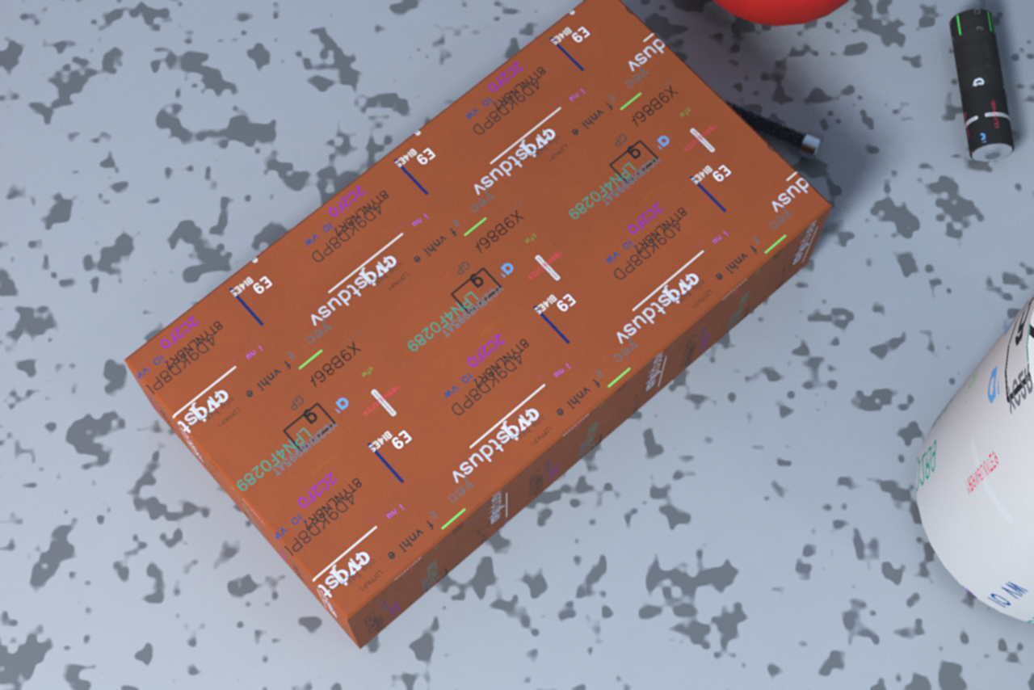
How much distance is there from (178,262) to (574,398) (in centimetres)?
14.8

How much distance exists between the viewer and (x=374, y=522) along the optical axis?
0.488 metres

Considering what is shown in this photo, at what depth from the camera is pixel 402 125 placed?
0.582m

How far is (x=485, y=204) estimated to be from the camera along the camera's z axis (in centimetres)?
52.1

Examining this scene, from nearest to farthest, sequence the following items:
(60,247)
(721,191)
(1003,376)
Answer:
1. (1003,376)
2. (721,191)
3. (60,247)

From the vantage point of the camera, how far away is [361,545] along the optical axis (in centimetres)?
48.5

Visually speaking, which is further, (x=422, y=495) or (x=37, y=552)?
(x=37, y=552)

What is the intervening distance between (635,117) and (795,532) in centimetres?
13.6

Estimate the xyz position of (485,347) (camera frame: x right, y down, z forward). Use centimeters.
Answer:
(-0.9, 0.1, 50.5)

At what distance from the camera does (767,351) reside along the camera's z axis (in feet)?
1.824

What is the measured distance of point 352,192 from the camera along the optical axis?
52.2cm

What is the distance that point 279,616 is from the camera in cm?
52.6

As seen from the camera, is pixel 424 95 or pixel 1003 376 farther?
pixel 424 95

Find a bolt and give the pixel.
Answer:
(781, 132)

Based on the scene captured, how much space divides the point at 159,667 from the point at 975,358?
0.889 feet

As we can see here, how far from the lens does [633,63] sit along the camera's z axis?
537mm

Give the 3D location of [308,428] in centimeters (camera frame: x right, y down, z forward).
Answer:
(-5.9, 2.4, 49.7)

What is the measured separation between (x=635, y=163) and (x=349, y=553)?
0.145m
